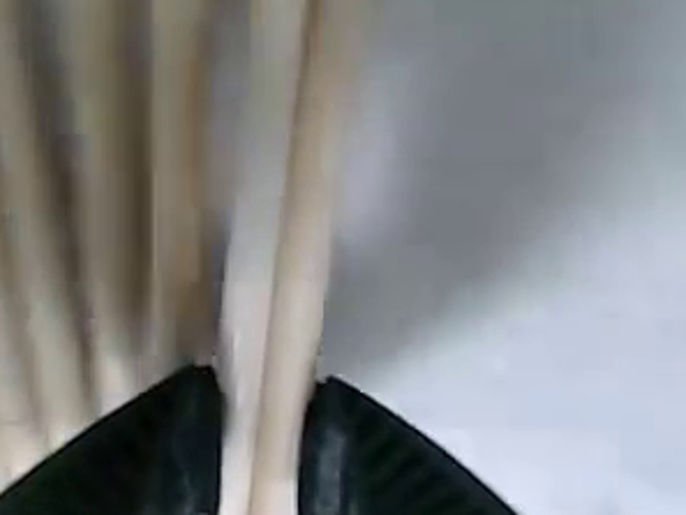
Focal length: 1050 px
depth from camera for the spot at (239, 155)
Estimated at 0.114 m.
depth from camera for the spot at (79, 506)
Estimated at 0.104 m.
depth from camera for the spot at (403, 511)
Estimated at 0.105 m.
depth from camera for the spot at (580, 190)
Estimated at 0.120 m.
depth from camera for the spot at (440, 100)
Estimated at 0.116 m.
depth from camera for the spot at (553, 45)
Estimated at 0.112 m.
